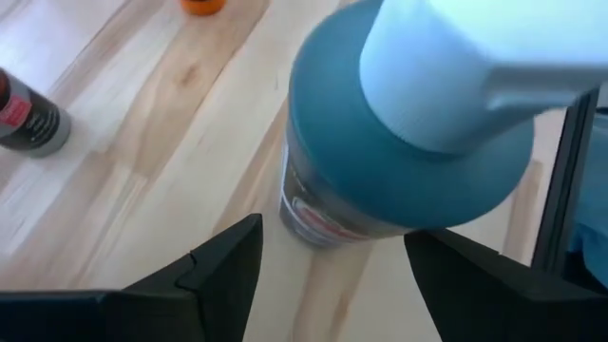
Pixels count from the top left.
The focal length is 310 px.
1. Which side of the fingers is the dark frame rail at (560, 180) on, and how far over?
In the left-right direction, the dark frame rail at (560, 180) is displaced from the claw by 161 mm right.
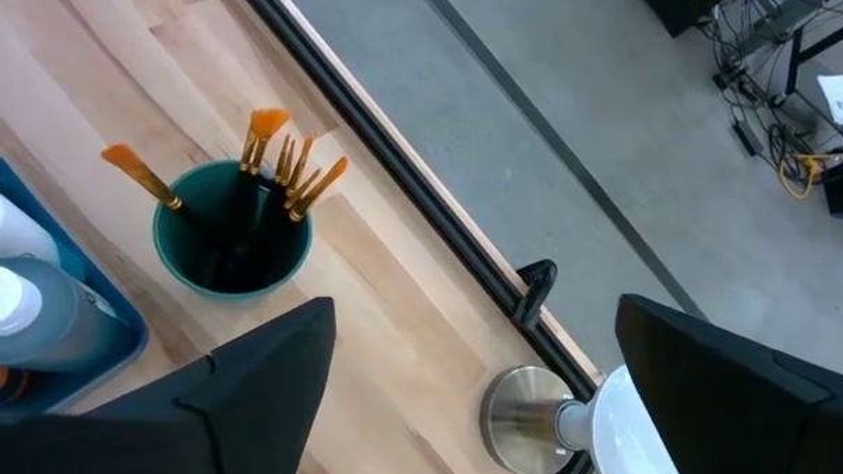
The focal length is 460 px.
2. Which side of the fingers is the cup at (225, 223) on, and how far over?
In the left-right direction, the cup at (225, 223) is displaced from the claw by 159 mm left.
